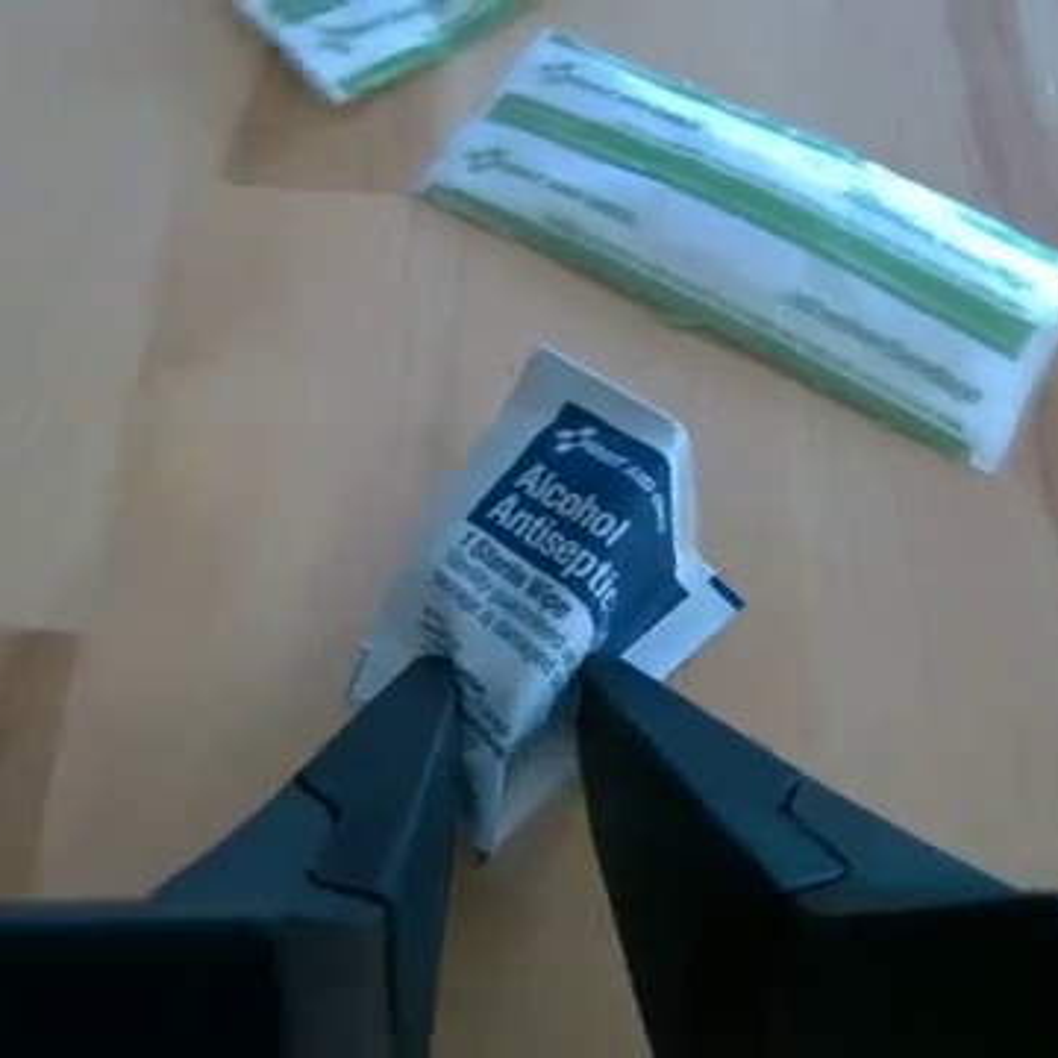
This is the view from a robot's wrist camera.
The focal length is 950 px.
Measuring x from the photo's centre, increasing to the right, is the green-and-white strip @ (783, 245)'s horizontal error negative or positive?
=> positive
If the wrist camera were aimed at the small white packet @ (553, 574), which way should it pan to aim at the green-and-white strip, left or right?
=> right
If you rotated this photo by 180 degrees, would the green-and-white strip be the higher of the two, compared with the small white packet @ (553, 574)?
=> no
